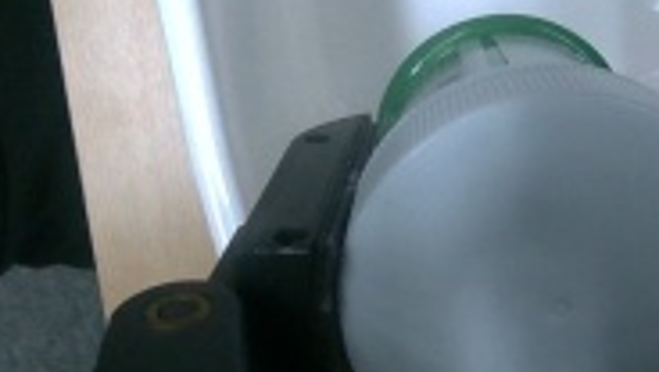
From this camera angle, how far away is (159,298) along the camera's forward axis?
0.076 metres

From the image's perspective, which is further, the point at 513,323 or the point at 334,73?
the point at 334,73

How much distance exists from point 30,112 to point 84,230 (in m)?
0.052

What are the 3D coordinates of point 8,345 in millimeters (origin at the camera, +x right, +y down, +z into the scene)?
(-378, 190, 1012)

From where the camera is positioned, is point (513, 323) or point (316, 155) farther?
point (316, 155)

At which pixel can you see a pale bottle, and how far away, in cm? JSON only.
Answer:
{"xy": [549, 309], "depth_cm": 7.7}

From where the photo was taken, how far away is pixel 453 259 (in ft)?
0.254

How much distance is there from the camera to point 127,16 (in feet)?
0.878

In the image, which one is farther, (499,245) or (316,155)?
(316,155)

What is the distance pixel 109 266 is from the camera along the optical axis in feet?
0.962

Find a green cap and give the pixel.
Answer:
(406, 87)

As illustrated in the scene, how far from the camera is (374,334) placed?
0.269 feet

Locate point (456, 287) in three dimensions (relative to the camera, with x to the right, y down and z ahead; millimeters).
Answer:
(13, 10, 78)

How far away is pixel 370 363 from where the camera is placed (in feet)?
0.272

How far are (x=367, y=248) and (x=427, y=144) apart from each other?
1.3 cm

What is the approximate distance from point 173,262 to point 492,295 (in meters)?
0.226

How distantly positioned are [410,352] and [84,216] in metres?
0.262

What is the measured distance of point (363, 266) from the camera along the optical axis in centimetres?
8.1

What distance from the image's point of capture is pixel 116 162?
0.282 meters
